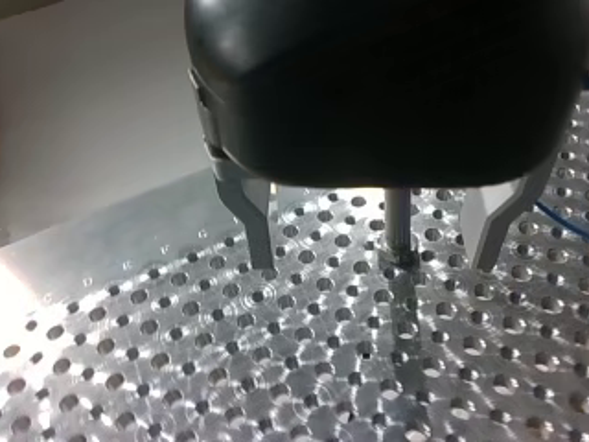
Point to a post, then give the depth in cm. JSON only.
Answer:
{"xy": [398, 225], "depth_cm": 24.4}

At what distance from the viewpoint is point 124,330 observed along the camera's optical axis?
10.19 inches

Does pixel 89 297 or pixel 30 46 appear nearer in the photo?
pixel 89 297

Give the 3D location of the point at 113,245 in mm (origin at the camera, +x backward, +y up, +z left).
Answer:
(-296, -13, 93)

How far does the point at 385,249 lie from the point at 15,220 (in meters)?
1.299

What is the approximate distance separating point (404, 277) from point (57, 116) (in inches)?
62.12

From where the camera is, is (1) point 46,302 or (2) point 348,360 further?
(1) point 46,302

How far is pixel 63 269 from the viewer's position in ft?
0.950

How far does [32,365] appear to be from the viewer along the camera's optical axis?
254 mm

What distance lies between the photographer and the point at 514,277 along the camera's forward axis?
0.246 metres

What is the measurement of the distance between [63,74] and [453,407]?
5.994 ft

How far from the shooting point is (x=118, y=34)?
192.0 cm

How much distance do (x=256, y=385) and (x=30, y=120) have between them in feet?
5.316

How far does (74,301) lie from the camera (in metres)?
0.275

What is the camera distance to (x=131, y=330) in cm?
25.8

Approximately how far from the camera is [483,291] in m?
0.245

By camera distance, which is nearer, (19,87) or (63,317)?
(63,317)

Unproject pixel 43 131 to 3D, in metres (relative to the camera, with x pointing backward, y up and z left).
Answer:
(-1.590, 0.243, 0.685)
